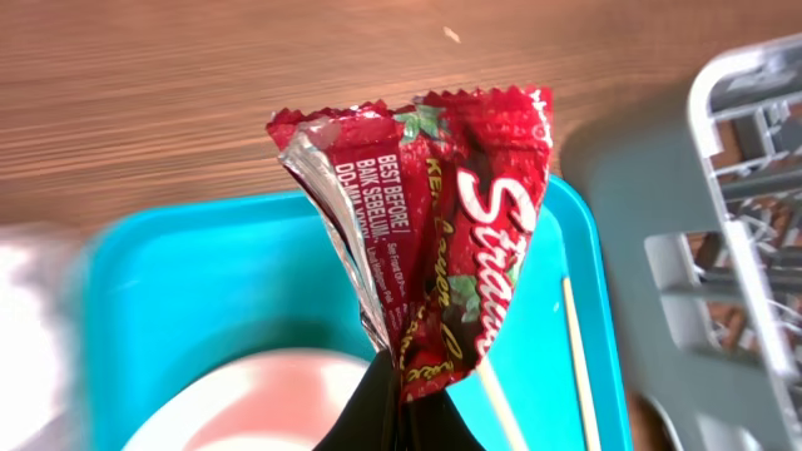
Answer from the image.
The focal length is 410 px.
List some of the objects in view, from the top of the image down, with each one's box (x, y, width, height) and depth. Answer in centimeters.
- gray plastic basket: [561, 35, 241, 416], 17.8 cm
- blue tray: [80, 177, 552, 274], 23.5 cm
- white object: [0, 224, 71, 227], 20.6 cm
- wooden stick: [563, 277, 39, 174], 25.4 cm
- white object: [124, 350, 243, 101], 21.8 cm
- wooden stick: [476, 356, 53, 95], 24.8 cm

